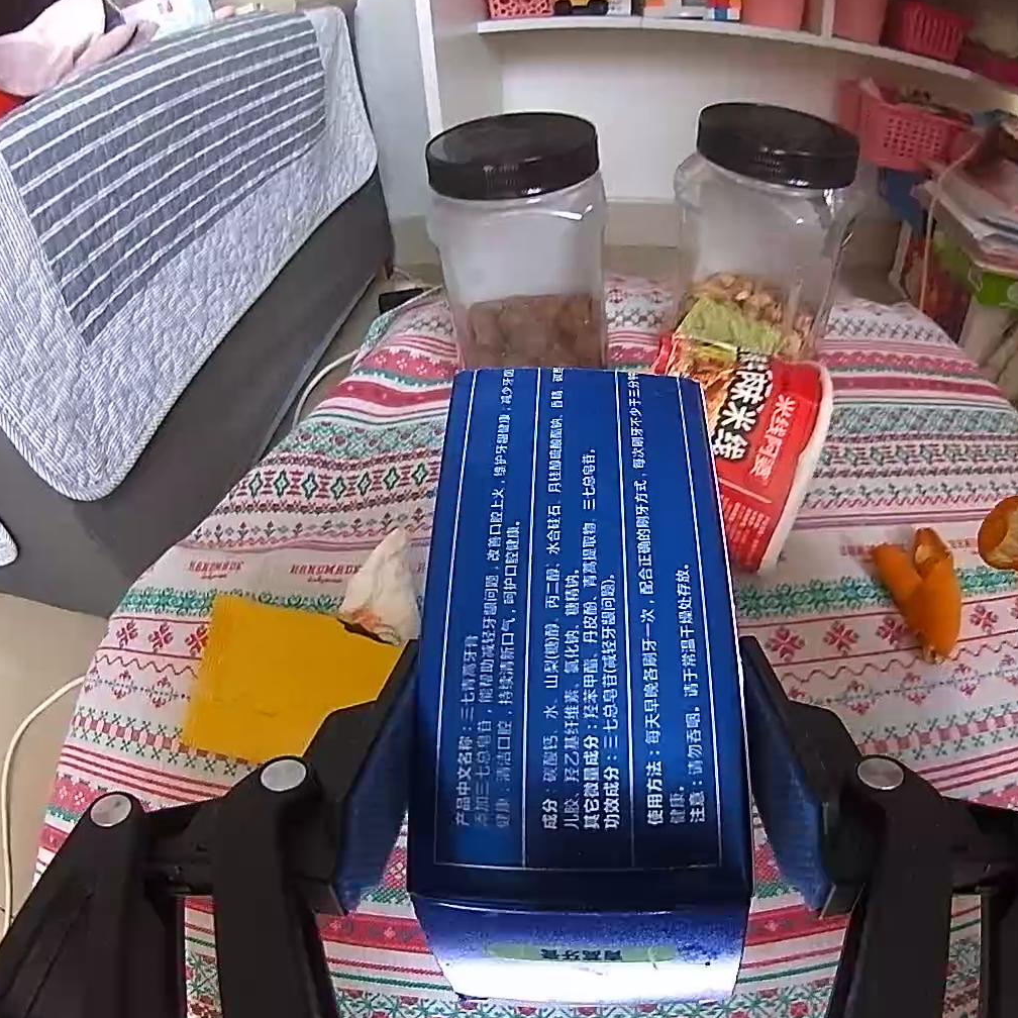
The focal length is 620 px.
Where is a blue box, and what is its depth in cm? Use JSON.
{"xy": [581, 819], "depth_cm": 8.6}
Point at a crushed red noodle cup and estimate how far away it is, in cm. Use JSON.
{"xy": [766, 404], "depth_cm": 26.1}
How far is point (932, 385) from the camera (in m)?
0.39
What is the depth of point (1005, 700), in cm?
23.9
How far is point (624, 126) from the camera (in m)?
0.94
